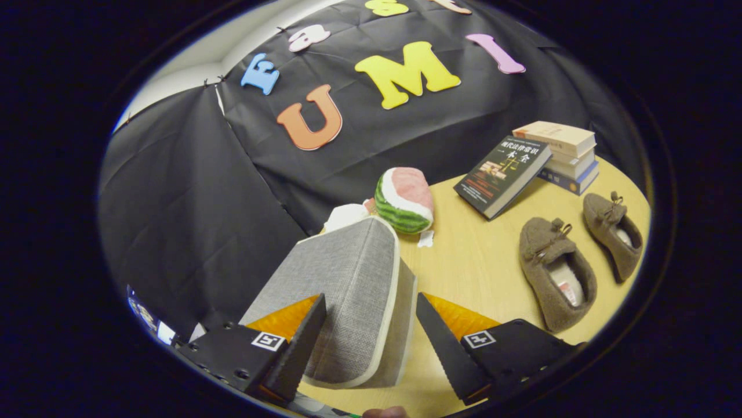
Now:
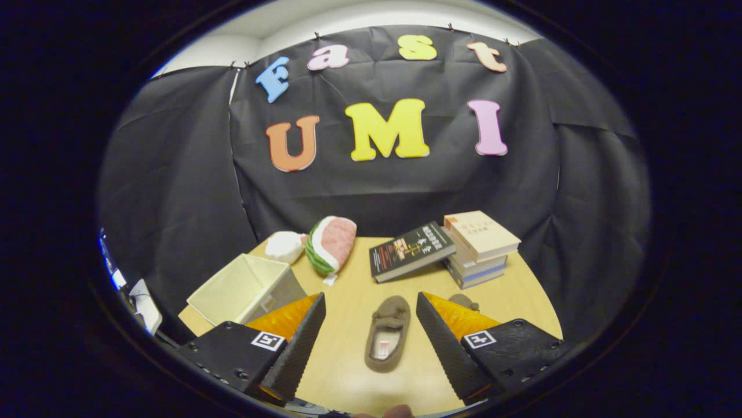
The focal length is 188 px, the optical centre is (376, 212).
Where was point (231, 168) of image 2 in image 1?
[253, 172]
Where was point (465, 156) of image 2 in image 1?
[495, 77]
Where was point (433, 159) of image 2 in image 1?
[467, 86]
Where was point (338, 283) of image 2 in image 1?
[439, 238]
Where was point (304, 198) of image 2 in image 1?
[348, 169]
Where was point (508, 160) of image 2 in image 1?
[530, 78]
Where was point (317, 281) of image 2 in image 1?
[409, 247]
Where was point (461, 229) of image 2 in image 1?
[539, 134]
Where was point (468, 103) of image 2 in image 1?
[466, 37]
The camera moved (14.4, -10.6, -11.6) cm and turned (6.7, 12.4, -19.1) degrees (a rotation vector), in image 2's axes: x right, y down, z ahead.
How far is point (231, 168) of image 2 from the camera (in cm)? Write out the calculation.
Same point in image 1: (253, 172)
Lens distortion: too large to triangulate
Depth ≈ 86.5 cm
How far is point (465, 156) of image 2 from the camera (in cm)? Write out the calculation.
Same point in image 1: (495, 77)
Lens distortion: too large to triangulate
Depth ≈ 71.7 cm
